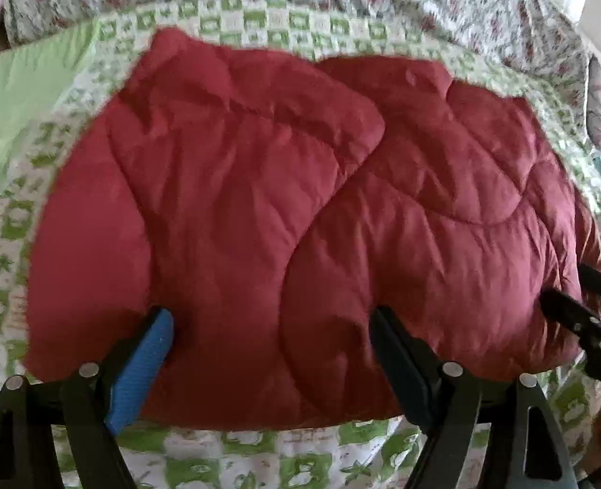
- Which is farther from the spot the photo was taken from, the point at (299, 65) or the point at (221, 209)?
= point at (299, 65)
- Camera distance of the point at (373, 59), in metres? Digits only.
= 0.222
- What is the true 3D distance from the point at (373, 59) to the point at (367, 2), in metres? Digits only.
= 0.382
